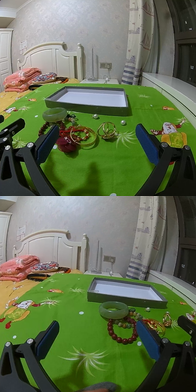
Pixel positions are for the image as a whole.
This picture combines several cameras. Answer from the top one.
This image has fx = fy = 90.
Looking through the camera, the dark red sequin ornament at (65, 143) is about 16cm away.
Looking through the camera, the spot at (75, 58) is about 129cm away.
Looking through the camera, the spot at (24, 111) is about 29cm away.
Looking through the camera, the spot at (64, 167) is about 13cm away.
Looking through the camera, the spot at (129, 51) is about 94cm away.
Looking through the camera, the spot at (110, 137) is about 19cm away.
